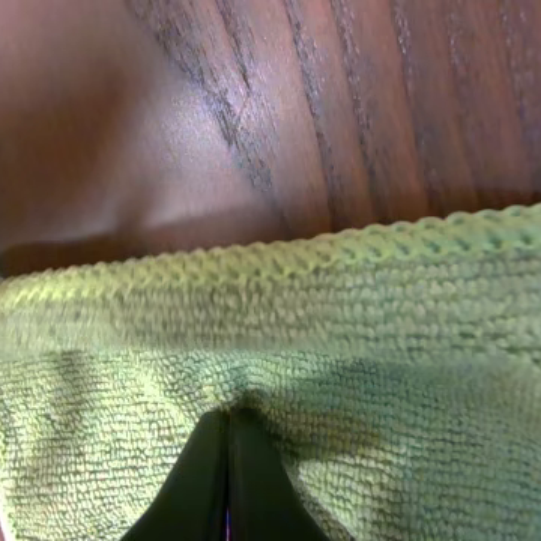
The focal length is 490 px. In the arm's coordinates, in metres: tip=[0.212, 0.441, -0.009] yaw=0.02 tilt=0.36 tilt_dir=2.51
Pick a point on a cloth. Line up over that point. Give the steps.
Cloth: at (463, 355)
Spot straight below the gripper: (231, 436)
Offset right in the image ≈ 0.039 m
Offset up in the image ≈ 0.026 m
Image right, in the arm's axes = (cos(yaw), sin(yaw)) = (cos(0.02), sin(0.02)) = (1.000, 0.020)
Image up, in the arm's axes = (-sin(yaw), cos(yaw)) = (-0.020, 1.000)
Move = offset right * image right + offset up * image up = 0.039 * (1.000, 0.020) + 0.026 * (-0.020, 1.000) = (0.038, 0.027) m
Target = tip + move = (0.212, 0.441) + (0.038, 0.027) = (0.250, 0.468) m
Distance to move = sqrt(0.038^2 + 0.027^2) = 0.047 m
Lined up before moving (within 0.02 m)? 0.047 >= 0.02, so no
